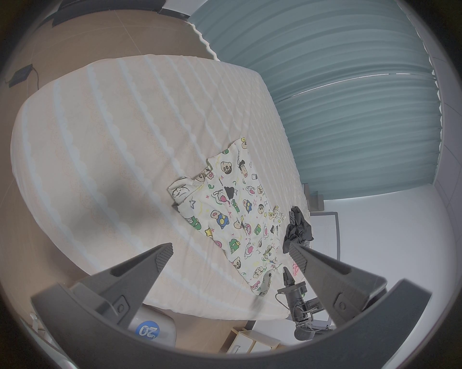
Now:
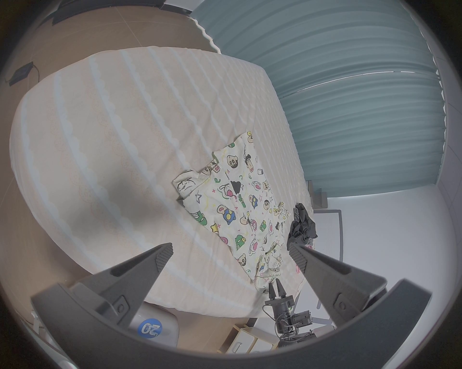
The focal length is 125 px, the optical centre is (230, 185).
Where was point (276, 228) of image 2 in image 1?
[271, 231]
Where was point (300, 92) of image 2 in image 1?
[296, 96]
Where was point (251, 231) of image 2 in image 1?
[245, 235]
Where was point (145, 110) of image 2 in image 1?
[142, 119]
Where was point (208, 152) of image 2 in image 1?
[202, 159]
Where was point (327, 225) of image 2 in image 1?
[324, 228]
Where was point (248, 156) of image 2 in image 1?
[242, 161]
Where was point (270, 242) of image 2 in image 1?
[265, 246]
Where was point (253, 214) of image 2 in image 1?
[247, 219]
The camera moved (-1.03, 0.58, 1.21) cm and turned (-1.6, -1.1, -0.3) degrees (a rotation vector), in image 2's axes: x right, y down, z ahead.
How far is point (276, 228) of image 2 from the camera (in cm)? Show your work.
Same point in image 1: (271, 231)
Lens distortion: small
With the camera's turn undone = (271, 231) rotated by (1.6, 1.1, 0.3) degrees = (273, 228)
Parallax in x = 273 - 276 = -3 px, too small to triangulate
Estimated depth ≈ 54.8 cm
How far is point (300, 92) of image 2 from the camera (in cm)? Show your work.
Same point in image 1: (296, 96)
Lens distortion: too large to triangulate
Estimated depth ≈ 103.7 cm
